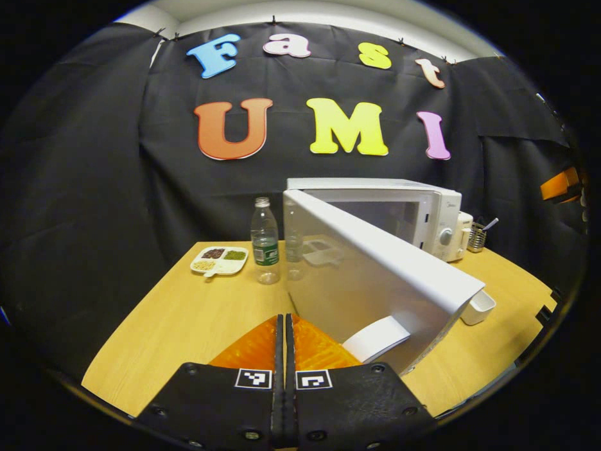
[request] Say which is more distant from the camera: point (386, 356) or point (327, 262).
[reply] Point (327, 262)
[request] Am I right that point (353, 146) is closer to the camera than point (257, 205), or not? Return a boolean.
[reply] False
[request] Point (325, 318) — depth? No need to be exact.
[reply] 204 millimeters
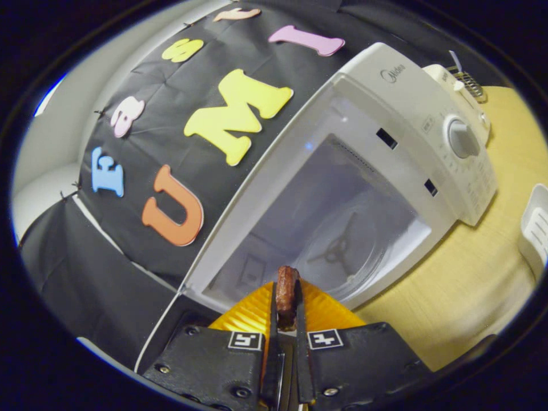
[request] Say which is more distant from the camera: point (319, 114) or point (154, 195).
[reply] Point (154, 195)
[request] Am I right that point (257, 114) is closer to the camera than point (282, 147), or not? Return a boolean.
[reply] False
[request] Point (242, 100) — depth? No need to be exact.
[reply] 546 millimeters
